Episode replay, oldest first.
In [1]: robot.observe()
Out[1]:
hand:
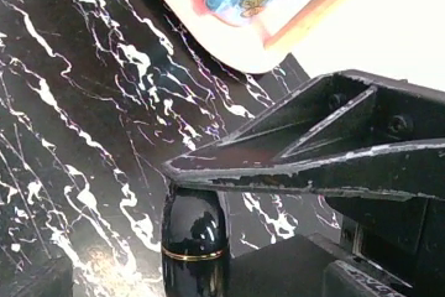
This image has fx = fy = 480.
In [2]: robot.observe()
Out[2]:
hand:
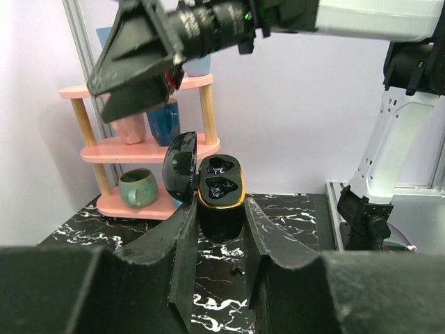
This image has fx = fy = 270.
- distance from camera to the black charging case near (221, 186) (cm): 13.3
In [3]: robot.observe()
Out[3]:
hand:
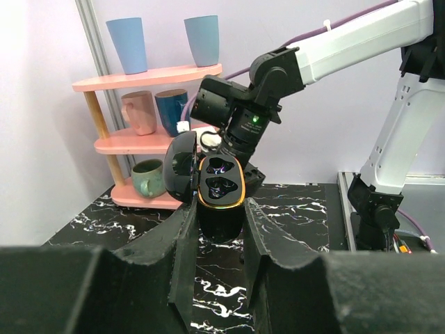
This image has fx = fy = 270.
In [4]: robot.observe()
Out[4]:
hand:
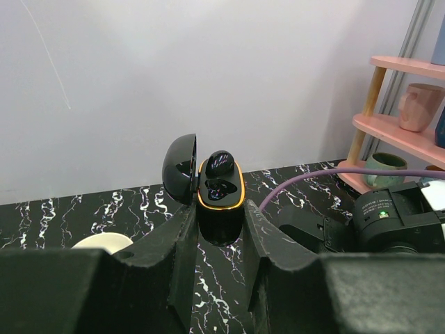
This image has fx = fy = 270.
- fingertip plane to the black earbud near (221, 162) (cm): 1.6
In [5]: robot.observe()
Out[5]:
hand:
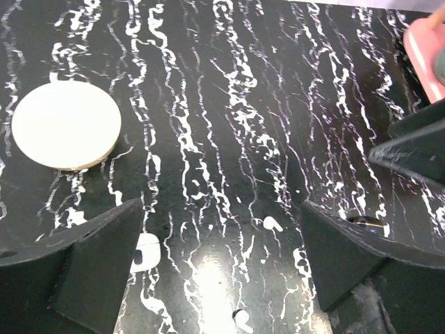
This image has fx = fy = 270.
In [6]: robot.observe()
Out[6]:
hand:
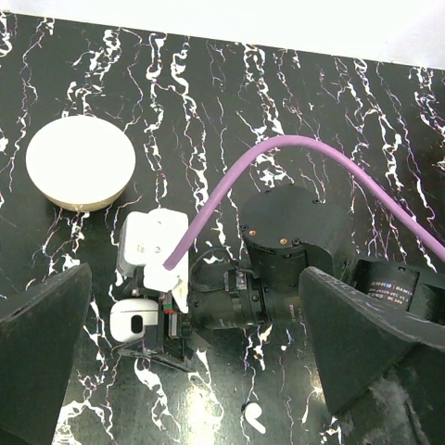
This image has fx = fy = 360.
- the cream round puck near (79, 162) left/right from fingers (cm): 13.2 to the left
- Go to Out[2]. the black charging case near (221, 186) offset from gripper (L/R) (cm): 0.1 to the right
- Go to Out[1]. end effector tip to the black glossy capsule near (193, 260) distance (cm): 0.3
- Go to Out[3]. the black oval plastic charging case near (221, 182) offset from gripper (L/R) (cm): 0.1 to the right
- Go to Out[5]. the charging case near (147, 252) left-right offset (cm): 9.2 to the left
